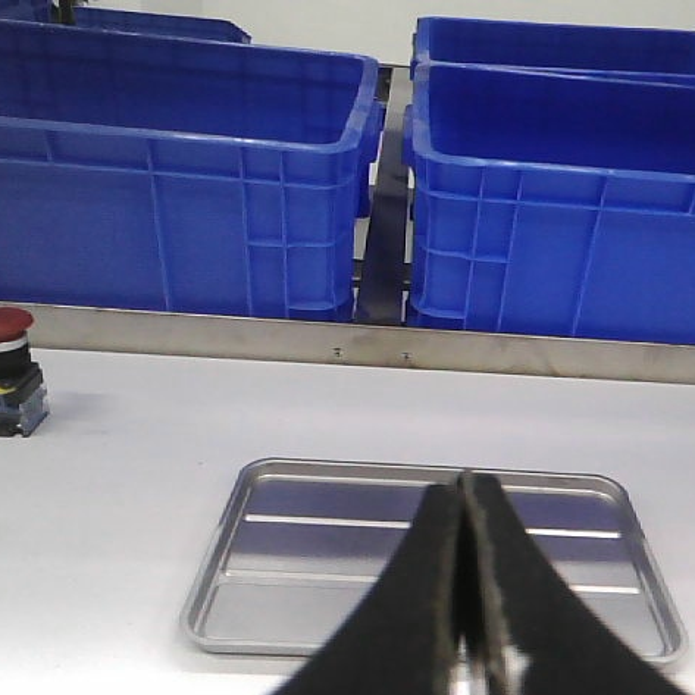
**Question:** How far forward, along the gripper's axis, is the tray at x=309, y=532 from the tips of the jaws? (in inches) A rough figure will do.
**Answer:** 10 inches

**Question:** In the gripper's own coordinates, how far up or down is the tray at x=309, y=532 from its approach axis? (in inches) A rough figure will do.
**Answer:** 7 inches down

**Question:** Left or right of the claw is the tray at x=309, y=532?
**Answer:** Left

